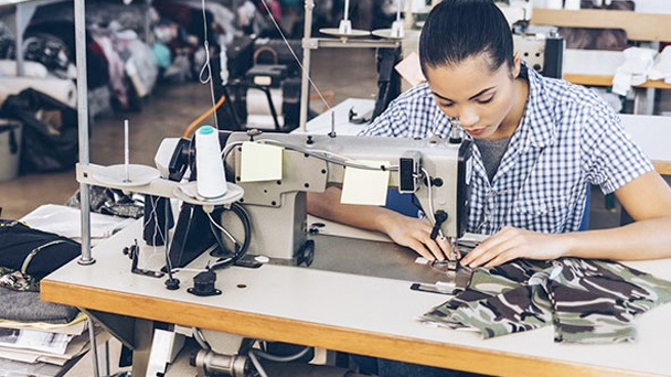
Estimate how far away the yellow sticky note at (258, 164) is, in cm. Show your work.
Opposite edges: (239, 161), (282, 161)
Real size ≈ 7.7 cm
Size in pixels = 282 − 239 = 43 px
Focal length ≈ 950 px
Distance = focal length × real size / size in pixels = 950 × 7.7 / 43 = 170.1 cm
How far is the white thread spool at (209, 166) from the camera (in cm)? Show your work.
Opposite edges: (208, 125), (212, 199)
Real size ≈ 12.5 cm
Size in pixels = √((212 − 208)² + (199 − 125)²) = 74 px
Distance = focal length × real size / size in pixels = 950 × 12.5 / 74 = 160.5 cm
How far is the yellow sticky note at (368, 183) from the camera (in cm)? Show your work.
Opposite edges: (343, 182), (389, 182)
Real size ≈ 8.2 cm
Size in pixels = 389 − 343 = 46 px
Distance = focal length × real size / size in pixels = 950 × 8.2 / 46 = 169.3 cm
